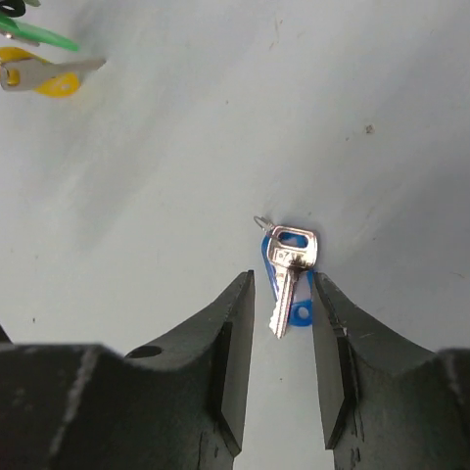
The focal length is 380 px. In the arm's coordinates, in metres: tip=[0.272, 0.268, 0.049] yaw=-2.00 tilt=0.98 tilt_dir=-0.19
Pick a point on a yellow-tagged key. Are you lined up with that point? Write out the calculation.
Yellow-tagged key: pixel (62, 85)
Where the gripper would land, going straight down: (308, 276)
Offset right in the image ≈ -0.151 m
Offset up in the image ≈ 0.113 m
Image right, in the arm's axes = (cos(yaw), sin(yaw)) = (cos(-2.00), sin(-2.00)) = (-0.416, -0.909)
Image up, in the arm's axes = (-sin(yaw), cos(yaw)) = (0.909, -0.416)
Move = offset right * image right + offset up * image up = -0.151 * (-0.416, -0.909) + 0.113 * (0.909, -0.416) = (0.166, 0.090) m
Goal = tip + move = (0.272, 0.268) + (0.166, 0.090) = (0.438, 0.358) m
Distance to move = sqrt(0.166^2 + 0.090^2) = 0.189 m
Lined up (within 0.02 m)? 0.189 >= 0.02, so no
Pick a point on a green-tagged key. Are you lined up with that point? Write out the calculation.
Green-tagged key: pixel (8, 26)
Where the gripper would land, going straight down: (308, 276)
Offset right in the image ≈ -0.162 m
Offset up in the image ≈ 0.138 m
Image right, in the arm's axes = (cos(yaw), sin(yaw)) = (cos(-2.00), sin(-2.00)) = (-0.416, -0.909)
Image up, in the arm's axes = (-sin(yaw), cos(yaw)) = (0.909, -0.416)
Move = offset right * image right + offset up * image up = -0.162 * (-0.416, -0.909) + 0.138 * (0.909, -0.416) = (0.193, 0.090) m
Goal = tip + move = (0.272, 0.268) + (0.193, 0.090) = (0.465, 0.358) m
Distance to move = sqrt(0.193^2 + 0.090^2) = 0.213 m
Lined up (within 0.02 m)? 0.213 >= 0.02, so no
